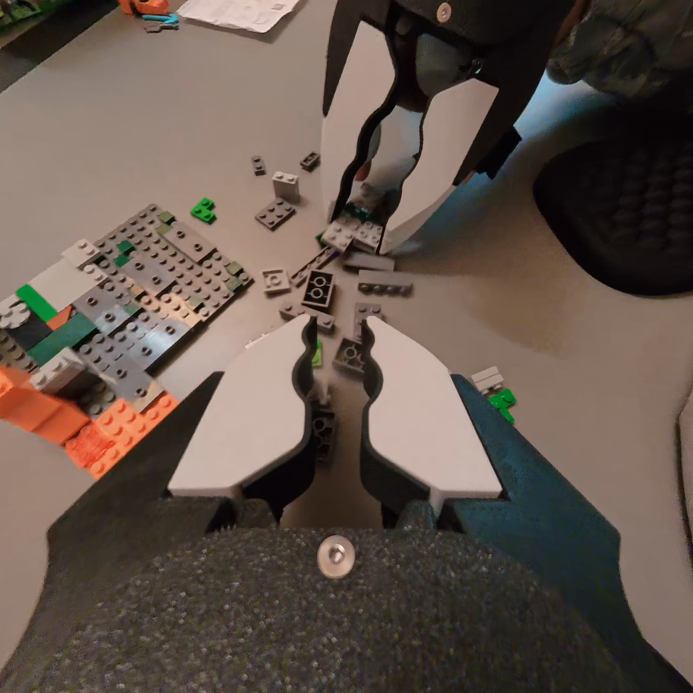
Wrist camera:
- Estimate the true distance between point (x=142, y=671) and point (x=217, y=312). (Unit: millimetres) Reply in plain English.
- As the crow flies, point (x=142, y=671) to point (x=217, y=312) is 169 millimetres.
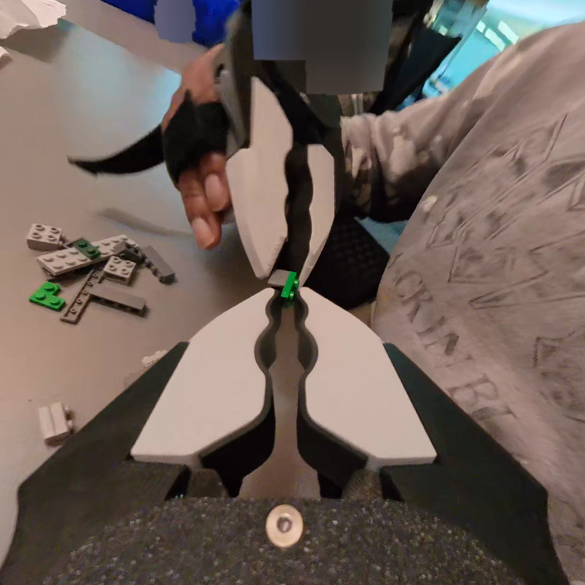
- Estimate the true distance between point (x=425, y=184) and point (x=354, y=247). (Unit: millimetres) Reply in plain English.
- As the crow flies, point (x=425, y=184) to point (x=354, y=247) is 112 millimetres.
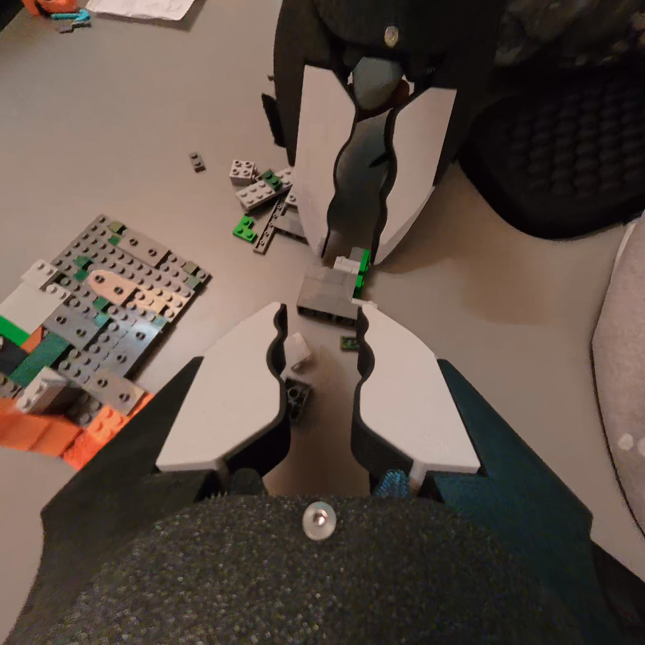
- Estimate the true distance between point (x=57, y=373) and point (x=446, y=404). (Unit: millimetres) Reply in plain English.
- As the crow flies, point (x=57, y=373) to point (x=446, y=404) is 206 millimetres.
